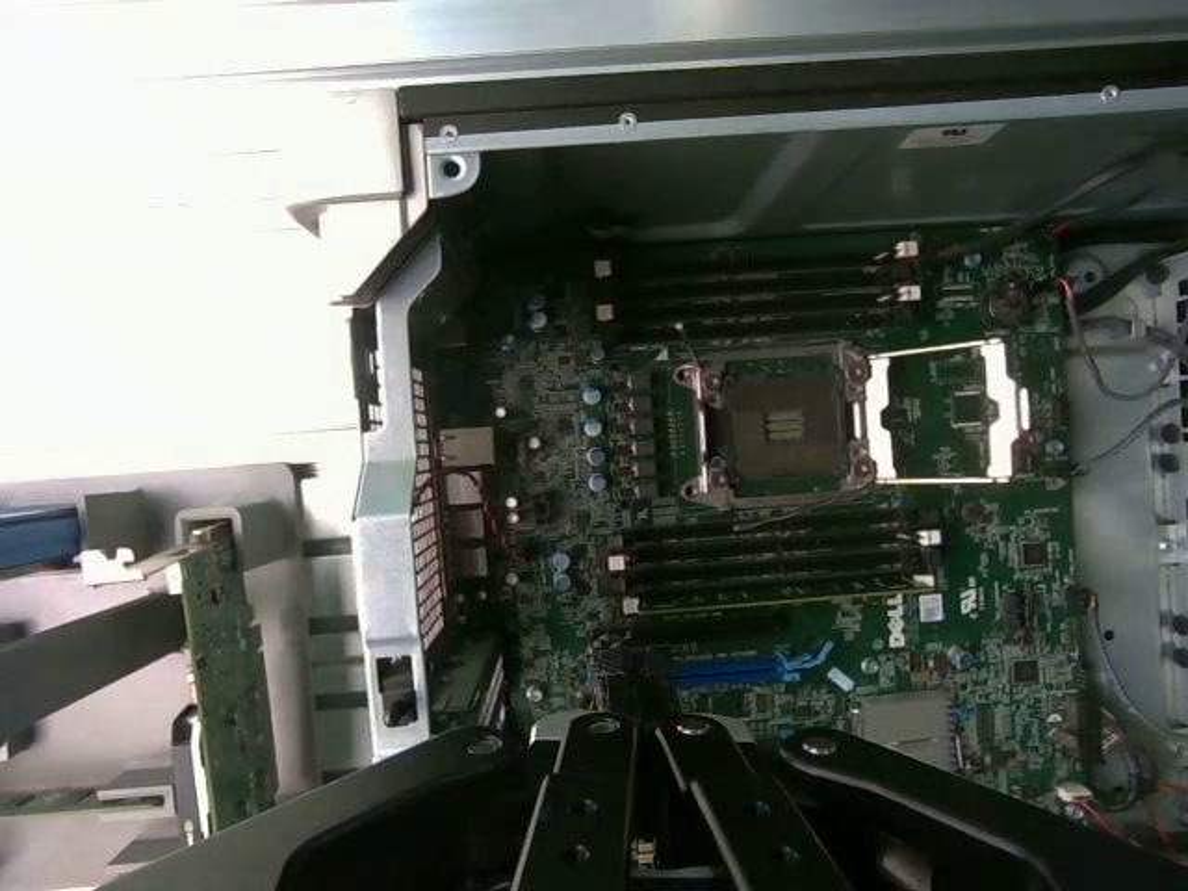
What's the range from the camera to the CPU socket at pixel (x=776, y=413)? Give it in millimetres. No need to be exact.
352 millimetres
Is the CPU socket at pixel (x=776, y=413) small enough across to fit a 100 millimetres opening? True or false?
true
